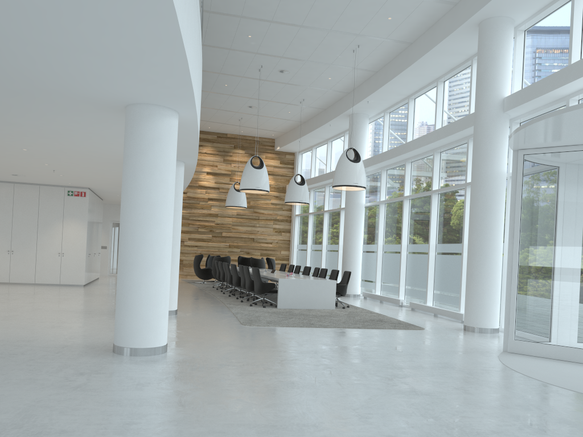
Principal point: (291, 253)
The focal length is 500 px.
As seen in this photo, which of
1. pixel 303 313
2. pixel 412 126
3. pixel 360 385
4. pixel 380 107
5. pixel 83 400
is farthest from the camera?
pixel 380 107

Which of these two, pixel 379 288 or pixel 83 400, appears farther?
pixel 379 288

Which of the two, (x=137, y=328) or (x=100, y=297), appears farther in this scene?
(x=100, y=297)

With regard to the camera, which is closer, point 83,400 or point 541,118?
point 83,400

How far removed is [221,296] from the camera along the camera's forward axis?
1453cm

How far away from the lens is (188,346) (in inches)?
274

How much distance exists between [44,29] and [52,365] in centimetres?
340

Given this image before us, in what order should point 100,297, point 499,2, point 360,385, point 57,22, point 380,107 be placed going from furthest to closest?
point 380,107, point 100,297, point 499,2, point 360,385, point 57,22

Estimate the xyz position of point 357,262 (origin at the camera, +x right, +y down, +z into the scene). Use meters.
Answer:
(2.22, 0.29, 16.87)

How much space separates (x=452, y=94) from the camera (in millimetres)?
12821

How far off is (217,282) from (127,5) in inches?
688

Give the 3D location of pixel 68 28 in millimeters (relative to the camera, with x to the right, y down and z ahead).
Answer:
(-1825, -1841, 4134)

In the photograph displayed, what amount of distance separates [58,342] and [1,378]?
189 cm

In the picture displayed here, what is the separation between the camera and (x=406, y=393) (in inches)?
201

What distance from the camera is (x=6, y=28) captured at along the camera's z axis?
4.19m

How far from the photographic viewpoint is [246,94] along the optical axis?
1716cm

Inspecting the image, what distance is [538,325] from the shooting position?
7.54 metres

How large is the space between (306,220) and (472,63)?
39.9 ft

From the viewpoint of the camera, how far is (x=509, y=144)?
24.5 ft

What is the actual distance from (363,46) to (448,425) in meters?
11.0

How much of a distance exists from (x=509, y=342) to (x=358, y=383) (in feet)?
11.5

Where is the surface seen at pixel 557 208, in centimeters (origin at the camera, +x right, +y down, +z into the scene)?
(392, -66, 743)

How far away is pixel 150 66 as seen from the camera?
4.90m
